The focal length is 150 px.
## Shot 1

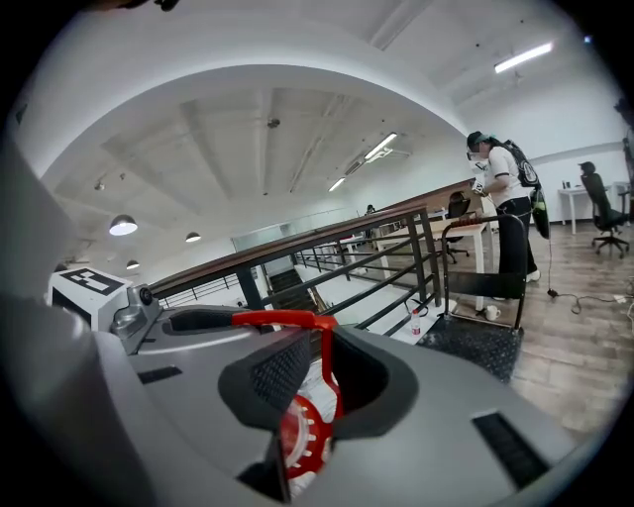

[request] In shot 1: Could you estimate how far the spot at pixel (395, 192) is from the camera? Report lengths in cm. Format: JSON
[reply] {"estimate_cm": 481}
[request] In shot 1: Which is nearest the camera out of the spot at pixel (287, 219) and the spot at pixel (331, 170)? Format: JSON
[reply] {"estimate": "spot at pixel (331, 170)"}
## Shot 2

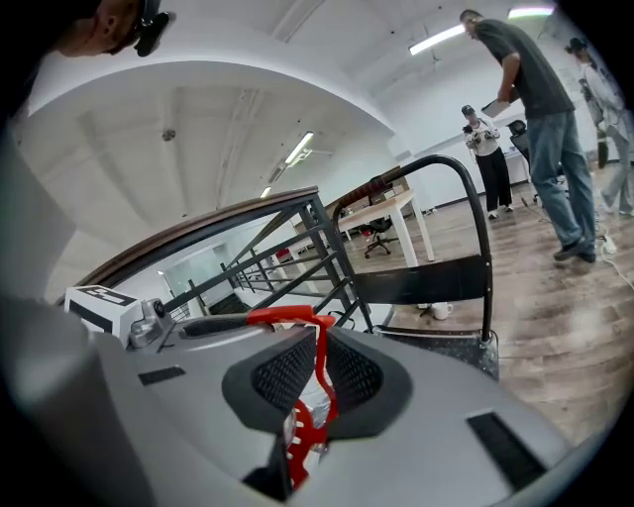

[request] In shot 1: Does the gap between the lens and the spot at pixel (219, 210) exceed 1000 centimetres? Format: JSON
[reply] {"estimate": false}
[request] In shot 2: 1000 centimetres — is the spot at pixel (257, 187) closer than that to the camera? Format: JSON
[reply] {"estimate": true}
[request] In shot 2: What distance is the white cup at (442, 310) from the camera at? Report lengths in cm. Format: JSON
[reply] {"estimate_cm": 70}
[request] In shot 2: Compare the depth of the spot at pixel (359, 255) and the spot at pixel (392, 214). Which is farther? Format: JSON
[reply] {"estimate": "spot at pixel (359, 255)"}
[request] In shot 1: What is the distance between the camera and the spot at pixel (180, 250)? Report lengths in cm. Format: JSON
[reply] {"estimate_cm": 482}
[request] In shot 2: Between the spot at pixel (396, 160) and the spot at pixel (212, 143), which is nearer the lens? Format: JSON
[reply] {"estimate": "spot at pixel (212, 143)"}
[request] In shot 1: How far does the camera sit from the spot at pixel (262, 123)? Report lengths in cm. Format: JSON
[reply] {"estimate_cm": 231}
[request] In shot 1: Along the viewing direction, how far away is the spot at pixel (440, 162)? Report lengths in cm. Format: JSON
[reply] {"estimate_cm": 308}
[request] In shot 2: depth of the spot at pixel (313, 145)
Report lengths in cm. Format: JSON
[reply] {"estimate_cm": 392}
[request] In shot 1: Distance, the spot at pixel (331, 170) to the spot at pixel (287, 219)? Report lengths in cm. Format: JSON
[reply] {"estimate_cm": 268}
